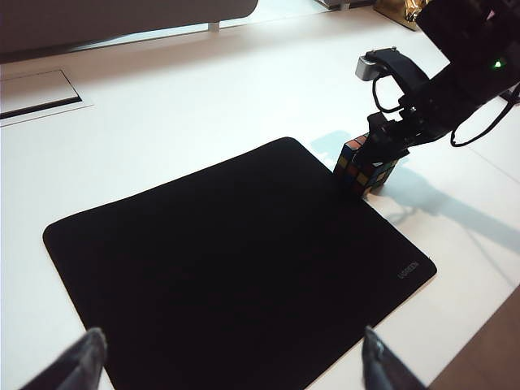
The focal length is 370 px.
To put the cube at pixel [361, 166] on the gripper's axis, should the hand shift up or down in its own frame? down
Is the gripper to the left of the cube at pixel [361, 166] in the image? yep
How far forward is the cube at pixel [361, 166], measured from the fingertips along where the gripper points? 15.1 in
